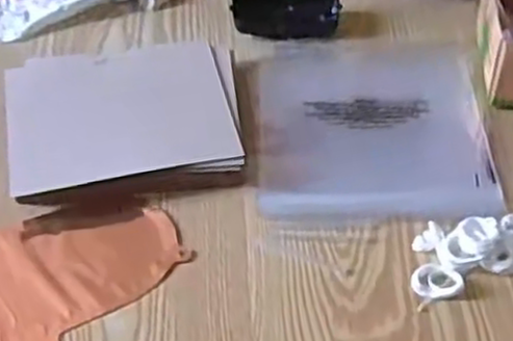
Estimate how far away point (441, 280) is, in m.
0.56
